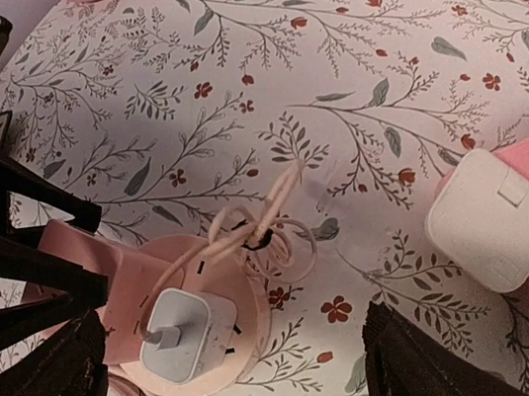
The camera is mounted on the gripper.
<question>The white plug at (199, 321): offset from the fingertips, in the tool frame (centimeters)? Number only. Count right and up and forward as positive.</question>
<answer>[-1.5, -4.5, 3.7]</answer>
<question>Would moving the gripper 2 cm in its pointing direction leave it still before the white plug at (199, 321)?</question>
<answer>Yes</answer>
